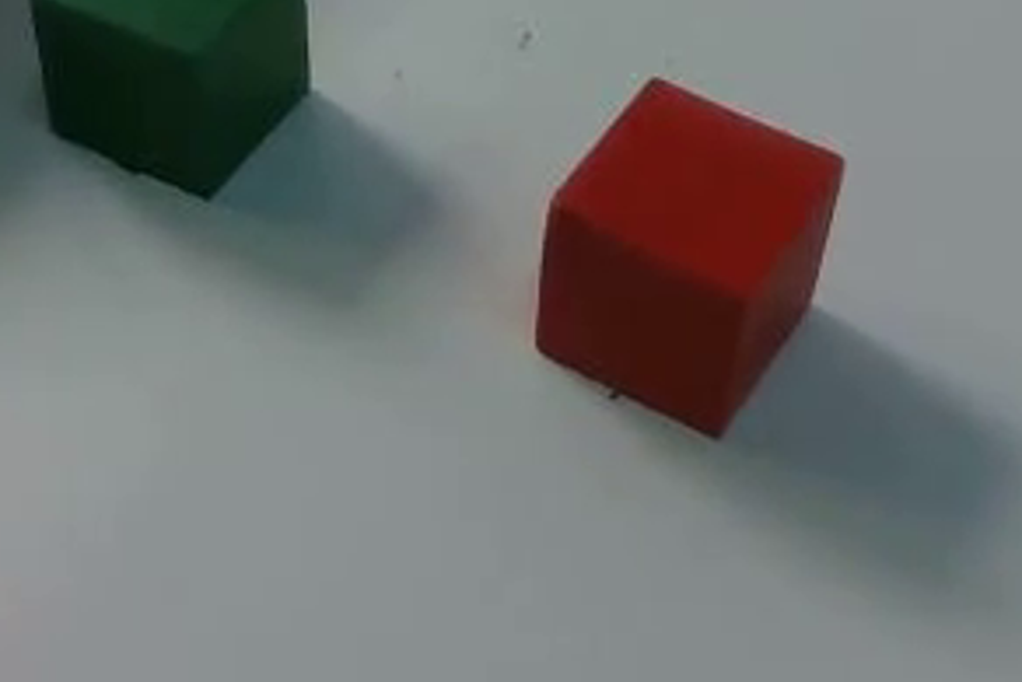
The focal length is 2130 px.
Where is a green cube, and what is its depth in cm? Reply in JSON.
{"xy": [173, 22], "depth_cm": 50.6}
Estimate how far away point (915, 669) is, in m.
0.44
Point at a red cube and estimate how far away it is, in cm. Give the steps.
Location: (687, 239)
Opposite edges: (621, 393), (738, 116)
Span in the image = sqrt((738 - 621)^2 + (393 - 116)^2) = 301 px
True span ≈ 6.8 cm
Distance from the camera = focal length * true span / span in the image = 2130 * 6.8 / 301 = 48.1 cm
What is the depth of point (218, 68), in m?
0.51
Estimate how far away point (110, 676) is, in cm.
44.7
